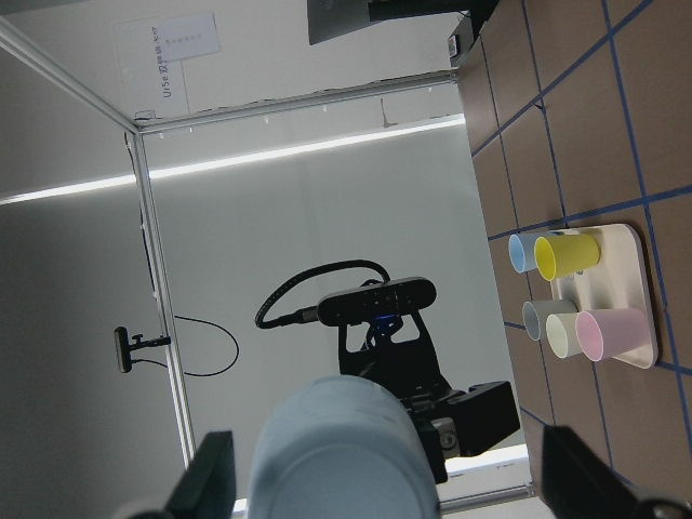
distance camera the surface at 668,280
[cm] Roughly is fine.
About 68 centimetres.
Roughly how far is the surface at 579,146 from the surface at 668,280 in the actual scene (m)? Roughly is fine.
About 0.28 metres.
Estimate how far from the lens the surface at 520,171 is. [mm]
About 1099 millimetres.
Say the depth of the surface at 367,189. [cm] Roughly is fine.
About 190 centimetres.
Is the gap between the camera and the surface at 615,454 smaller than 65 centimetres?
No.
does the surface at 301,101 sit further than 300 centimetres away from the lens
No.
